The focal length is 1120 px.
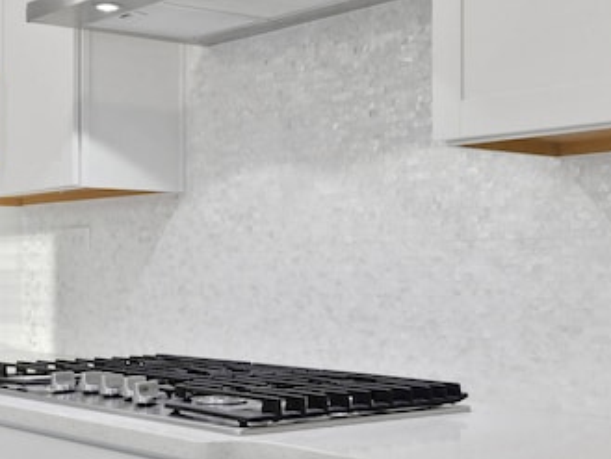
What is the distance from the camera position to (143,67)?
9.10ft

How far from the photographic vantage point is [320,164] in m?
2.49

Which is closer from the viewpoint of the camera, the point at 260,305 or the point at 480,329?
the point at 480,329

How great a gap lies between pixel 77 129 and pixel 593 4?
1386 mm

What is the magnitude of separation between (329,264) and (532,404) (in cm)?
59

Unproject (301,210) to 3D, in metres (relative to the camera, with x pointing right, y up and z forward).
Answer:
(-0.01, 0.04, 2.53)

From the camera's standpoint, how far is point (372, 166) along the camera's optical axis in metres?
2.38

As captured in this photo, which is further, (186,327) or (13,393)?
(186,327)

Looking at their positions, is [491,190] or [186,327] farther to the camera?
[186,327]

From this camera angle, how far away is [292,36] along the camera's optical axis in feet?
8.45

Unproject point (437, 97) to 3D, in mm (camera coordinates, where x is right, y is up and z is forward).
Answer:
(206, 207, 1801)

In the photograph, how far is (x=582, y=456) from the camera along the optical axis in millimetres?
1534

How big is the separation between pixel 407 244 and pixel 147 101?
850 mm

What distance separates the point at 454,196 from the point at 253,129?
643 millimetres

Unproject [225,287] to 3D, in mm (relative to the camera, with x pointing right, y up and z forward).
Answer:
(-195, -141, 2723)

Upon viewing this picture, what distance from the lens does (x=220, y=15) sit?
2462mm

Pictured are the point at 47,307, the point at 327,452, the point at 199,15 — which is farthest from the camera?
the point at 47,307

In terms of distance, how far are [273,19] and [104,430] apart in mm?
1107

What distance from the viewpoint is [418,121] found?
229cm

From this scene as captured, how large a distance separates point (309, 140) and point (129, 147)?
1.60 ft

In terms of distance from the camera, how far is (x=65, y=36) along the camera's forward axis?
104 inches

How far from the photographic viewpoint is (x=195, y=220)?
2.82 m

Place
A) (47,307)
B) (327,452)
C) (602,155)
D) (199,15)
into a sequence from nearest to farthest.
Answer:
(327,452), (602,155), (199,15), (47,307)
